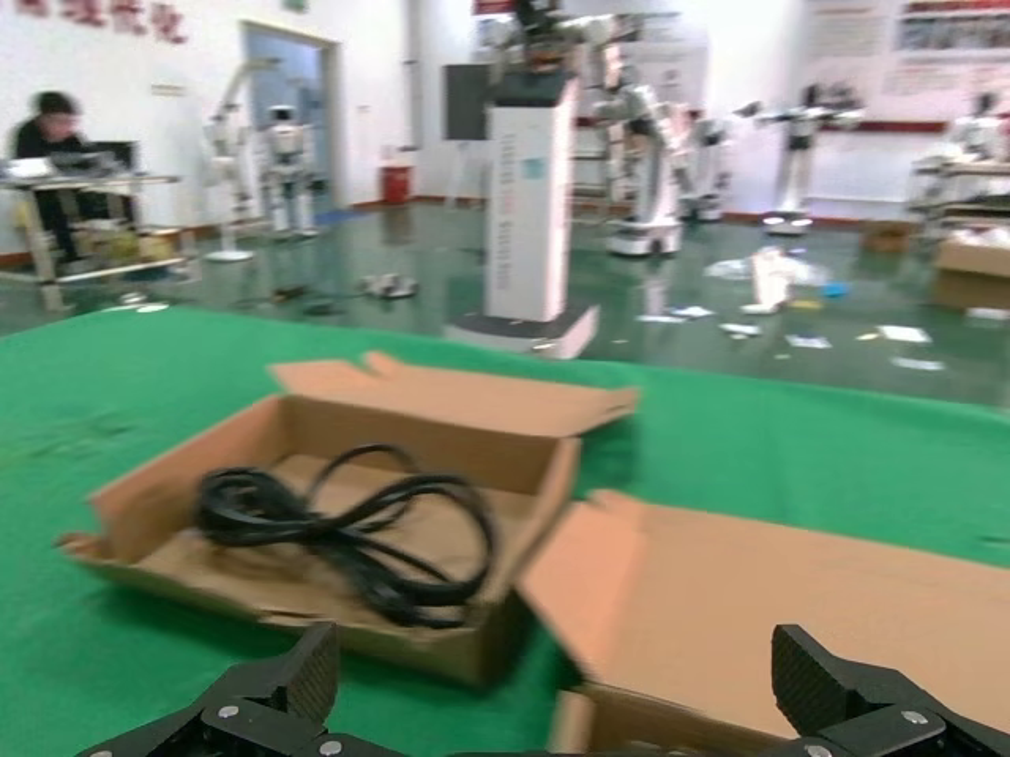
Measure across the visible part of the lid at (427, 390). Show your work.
Physical span ≈ 30.8 cm
Endpoints: (271, 369), (620, 417)
Span in the image = √((620 - 271)² + (417 - 369)²) = 352 px
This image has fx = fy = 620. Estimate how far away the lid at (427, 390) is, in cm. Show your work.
Distance = focal length × physical span / span in the image = 620 × 30.8 / 352 = 54.2 cm
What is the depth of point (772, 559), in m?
0.383
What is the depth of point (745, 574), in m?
0.361
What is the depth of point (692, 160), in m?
6.380
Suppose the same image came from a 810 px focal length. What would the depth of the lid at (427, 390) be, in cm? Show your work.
Distance = focal length × physical span / span in the image = 810 × 30.8 / 352 = 70.9 cm
